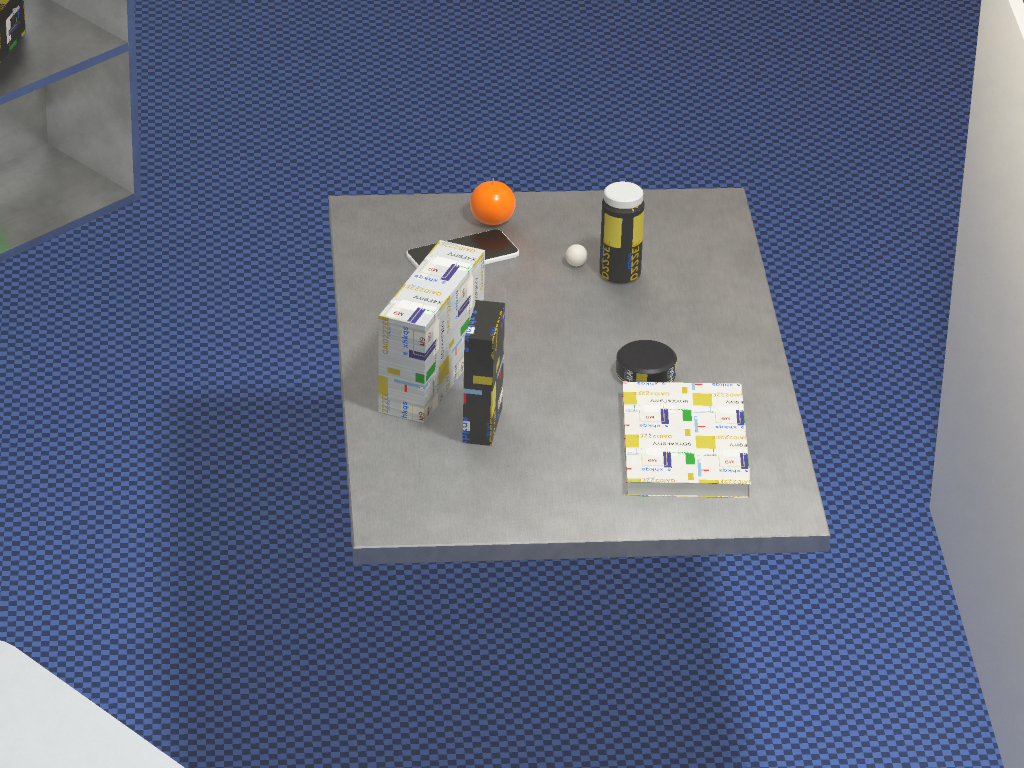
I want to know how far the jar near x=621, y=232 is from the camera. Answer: 18.1 ft
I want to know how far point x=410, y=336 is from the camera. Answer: 17.0 ft
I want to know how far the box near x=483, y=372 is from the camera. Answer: 16.9 ft
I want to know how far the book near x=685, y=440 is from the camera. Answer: 17.0 ft
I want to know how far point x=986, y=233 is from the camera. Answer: 18.6 ft
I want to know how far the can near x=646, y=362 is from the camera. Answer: 17.5 ft
